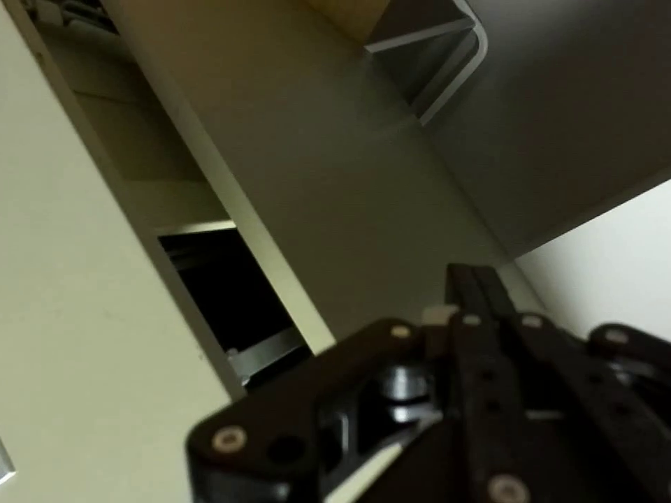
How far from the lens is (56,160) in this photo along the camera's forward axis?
0.784 ft

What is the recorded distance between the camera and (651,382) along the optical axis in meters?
0.106

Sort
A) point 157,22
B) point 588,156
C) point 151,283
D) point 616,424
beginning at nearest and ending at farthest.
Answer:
point 616,424 < point 151,283 < point 157,22 < point 588,156

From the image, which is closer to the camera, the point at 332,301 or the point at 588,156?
the point at 332,301

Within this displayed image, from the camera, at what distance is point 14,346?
0.273 meters

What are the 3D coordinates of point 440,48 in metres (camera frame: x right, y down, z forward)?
(0.244, -0.470, 1.172)

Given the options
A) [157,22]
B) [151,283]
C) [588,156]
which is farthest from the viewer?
[588,156]

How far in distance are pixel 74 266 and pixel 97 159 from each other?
0.051 metres

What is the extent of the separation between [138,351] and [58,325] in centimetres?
5.1

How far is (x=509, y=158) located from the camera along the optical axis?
1.144 m

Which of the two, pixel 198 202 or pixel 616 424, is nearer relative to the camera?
pixel 616 424

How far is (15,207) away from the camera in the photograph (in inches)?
10.07

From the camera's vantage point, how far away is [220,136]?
28.1cm

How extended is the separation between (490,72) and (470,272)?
111.3cm

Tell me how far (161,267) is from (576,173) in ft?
3.368

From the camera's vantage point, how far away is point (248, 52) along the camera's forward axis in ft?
1.296

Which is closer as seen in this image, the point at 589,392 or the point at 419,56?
the point at 589,392

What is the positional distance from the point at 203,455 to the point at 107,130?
209 mm

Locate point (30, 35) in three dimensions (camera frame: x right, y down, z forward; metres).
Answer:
(-0.136, -0.097, 0.240)

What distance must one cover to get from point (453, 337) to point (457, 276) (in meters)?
0.040

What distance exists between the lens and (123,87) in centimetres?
28.3

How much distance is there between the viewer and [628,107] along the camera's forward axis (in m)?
0.969

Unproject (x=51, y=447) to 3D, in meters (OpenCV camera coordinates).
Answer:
(-0.142, 0.098, 0.268)
